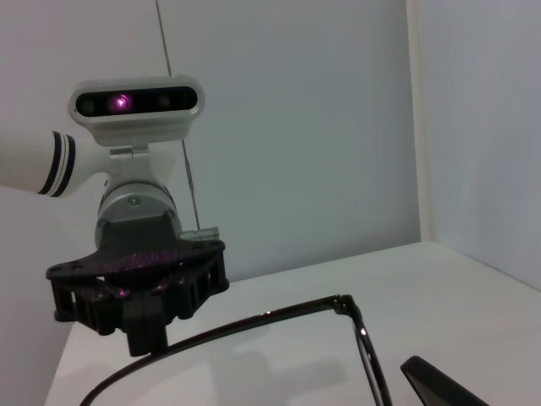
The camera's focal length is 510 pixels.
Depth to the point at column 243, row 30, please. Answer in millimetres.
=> 737 millimetres
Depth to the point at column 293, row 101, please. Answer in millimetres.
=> 784 millimetres
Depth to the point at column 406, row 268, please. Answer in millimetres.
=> 789 millimetres
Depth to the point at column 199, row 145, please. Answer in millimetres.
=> 759 millimetres
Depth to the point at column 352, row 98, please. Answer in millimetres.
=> 811 millimetres
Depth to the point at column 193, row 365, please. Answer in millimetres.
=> 588 millimetres
